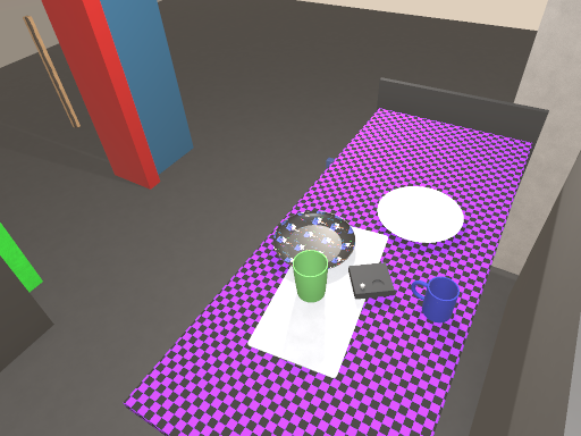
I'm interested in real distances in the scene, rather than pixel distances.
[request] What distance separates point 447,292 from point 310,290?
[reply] ~320 millimetres
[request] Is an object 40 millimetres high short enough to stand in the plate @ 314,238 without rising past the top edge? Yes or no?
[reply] no
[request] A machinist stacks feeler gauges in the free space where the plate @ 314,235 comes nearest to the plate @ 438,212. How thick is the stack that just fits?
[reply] ~90 millimetres
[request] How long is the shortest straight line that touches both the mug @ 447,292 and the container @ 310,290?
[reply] ~199 millimetres
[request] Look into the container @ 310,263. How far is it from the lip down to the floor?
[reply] ~100 millimetres
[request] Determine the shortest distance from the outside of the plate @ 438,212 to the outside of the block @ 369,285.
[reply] ~105 millimetres
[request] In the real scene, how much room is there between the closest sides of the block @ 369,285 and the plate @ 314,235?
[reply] ~17 millimetres
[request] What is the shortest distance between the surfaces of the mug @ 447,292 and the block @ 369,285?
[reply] ~38 millimetres
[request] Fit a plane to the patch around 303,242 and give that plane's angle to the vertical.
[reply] ~90°
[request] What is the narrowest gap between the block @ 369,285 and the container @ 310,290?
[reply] ~66 millimetres
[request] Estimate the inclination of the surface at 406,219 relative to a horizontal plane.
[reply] ~0°
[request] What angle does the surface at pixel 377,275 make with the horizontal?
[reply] ~2°
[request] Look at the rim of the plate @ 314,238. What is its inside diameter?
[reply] ~224 millimetres
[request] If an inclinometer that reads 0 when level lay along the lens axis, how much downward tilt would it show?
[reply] ~43°
